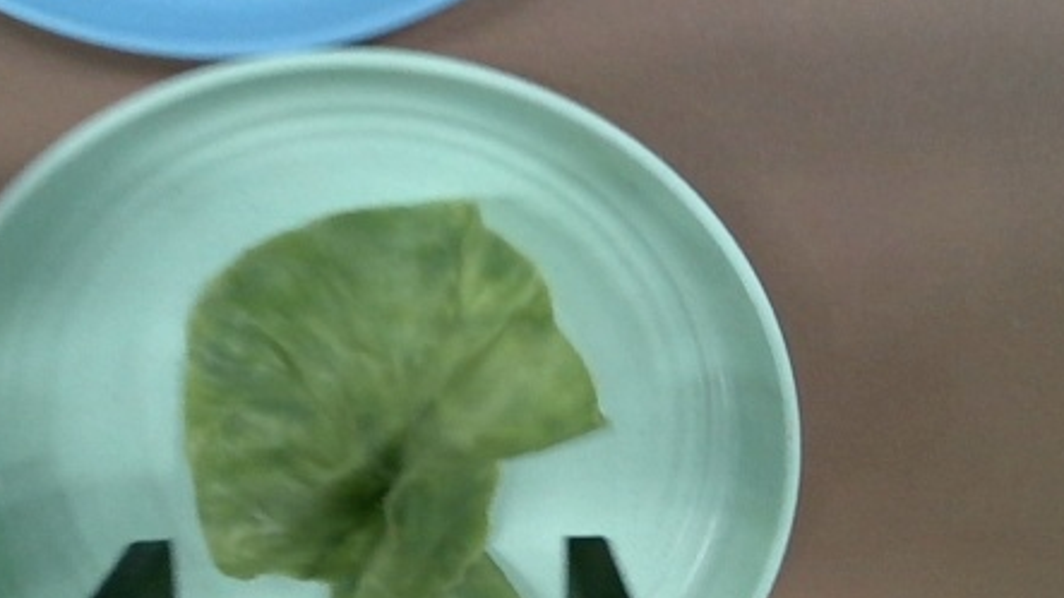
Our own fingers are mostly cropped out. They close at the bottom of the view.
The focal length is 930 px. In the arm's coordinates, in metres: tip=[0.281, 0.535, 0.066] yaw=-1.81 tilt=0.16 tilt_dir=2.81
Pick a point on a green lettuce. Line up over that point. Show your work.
Green lettuce: pixel (383, 354)
Where the gripper would land: (385, 440)
Gap right in the image ≈ -0.001 m
Gap up in the image ≈ 0.020 m
Image right, in the arm's axes = (cos(yaw), sin(yaw)) = (cos(-1.81), sin(-1.81)) = (-0.237, -0.972)
Image up, in the arm's axes = (-sin(yaw), cos(yaw)) = (0.972, -0.237)
Move = gap right × image right + gap up × image up = -0.001 × (-0.237, -0.972) + 0.020 × (0.972, -0.237) = (0.020, -0.004) m
Goal = tip + move = (0.281, 0.535) + (0.020, -0.004) = (0.301, 0.531) m
Distance to move = √(0.020² + (-0.004)²) = 0.02040 m
Lined up to begin with (within 0.02 m)? 0.02040 ≥ 0.02, so no
